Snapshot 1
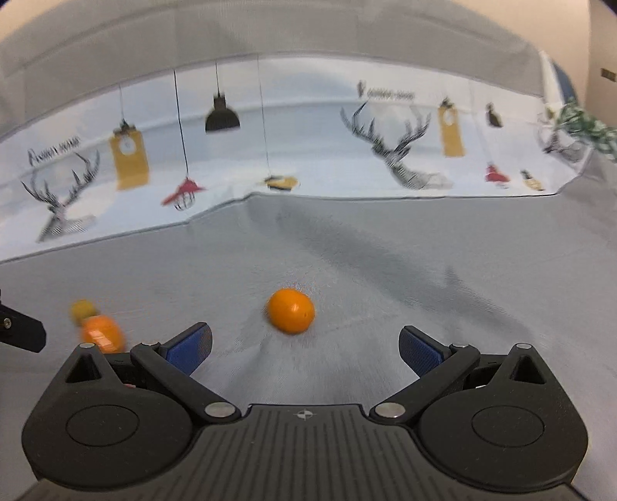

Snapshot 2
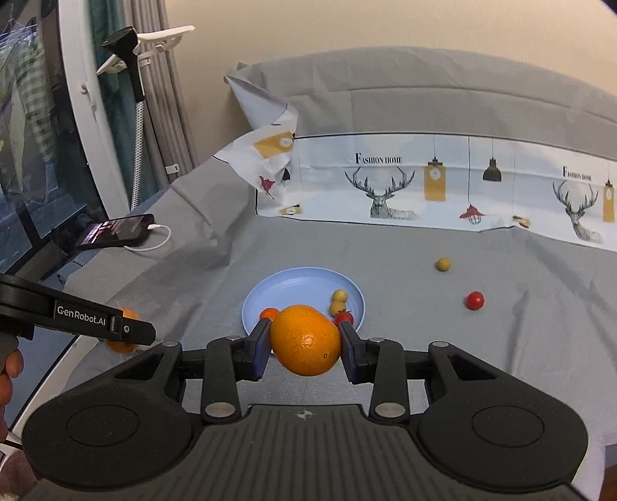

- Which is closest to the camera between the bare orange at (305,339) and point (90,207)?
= bare orange at (305,339)
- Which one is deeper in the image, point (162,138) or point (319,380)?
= point (162,138)
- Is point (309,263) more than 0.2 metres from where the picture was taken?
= Yes
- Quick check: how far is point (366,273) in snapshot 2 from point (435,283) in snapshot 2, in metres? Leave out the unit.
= 0.132
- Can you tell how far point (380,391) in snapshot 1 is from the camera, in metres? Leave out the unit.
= 0.177
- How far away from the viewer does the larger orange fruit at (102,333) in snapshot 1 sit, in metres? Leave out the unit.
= 0.177
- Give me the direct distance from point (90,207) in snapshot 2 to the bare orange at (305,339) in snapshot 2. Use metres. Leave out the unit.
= 2.462
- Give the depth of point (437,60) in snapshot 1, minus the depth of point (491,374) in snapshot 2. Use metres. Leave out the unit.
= 0.382
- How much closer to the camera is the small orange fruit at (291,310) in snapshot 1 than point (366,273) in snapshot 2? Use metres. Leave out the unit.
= 0.323
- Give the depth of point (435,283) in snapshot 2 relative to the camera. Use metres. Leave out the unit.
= 0.493
